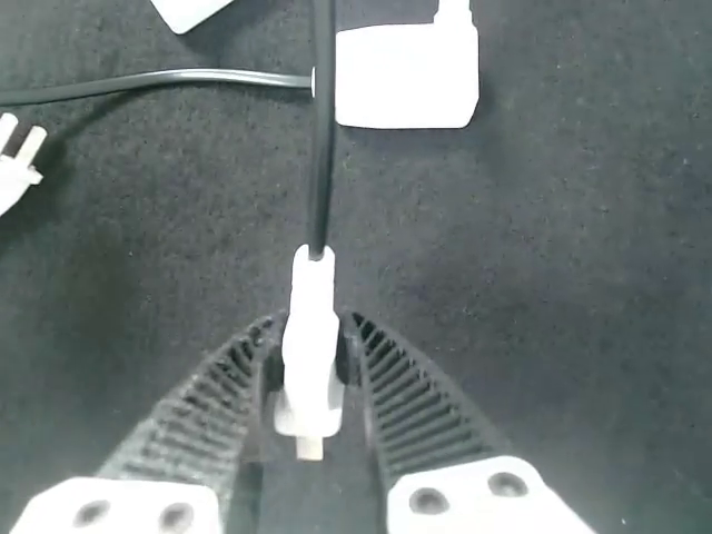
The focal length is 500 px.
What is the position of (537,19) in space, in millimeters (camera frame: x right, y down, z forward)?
(67, -85, 181)

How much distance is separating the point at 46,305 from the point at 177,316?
0.154ft

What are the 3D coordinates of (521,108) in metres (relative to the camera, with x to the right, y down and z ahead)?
(0.060, -0.053, 0.178)

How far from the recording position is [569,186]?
0.174 meters

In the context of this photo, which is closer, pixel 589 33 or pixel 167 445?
pixel 167 445

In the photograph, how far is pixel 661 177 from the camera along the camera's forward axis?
0.173m

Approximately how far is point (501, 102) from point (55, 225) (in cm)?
16.4

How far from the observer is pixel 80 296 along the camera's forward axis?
7.03 inches

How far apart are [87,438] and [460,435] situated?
0.143 metres

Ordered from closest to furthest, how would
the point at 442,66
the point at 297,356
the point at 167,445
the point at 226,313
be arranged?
the point at 167,445
the point at 297,356
the point at 442,66
the point at 226,313

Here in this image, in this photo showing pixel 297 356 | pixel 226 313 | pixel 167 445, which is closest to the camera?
pixel 167 445

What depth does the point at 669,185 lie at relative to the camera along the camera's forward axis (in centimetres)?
17.3

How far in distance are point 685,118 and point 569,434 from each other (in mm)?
115

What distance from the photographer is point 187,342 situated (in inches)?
6.91

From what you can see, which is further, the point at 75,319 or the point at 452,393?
the point at 75,319

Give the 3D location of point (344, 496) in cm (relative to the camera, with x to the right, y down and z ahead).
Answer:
(-0.2, 7.9, 16.8)

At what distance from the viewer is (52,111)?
185 millimetres

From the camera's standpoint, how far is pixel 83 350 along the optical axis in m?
0.177

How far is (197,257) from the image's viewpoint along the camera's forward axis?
0.178 m

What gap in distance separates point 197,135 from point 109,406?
0.327 ft

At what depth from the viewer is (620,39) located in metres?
0.179

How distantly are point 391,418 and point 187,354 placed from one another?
0.105 metres

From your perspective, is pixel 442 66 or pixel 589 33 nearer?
pixel 442 66
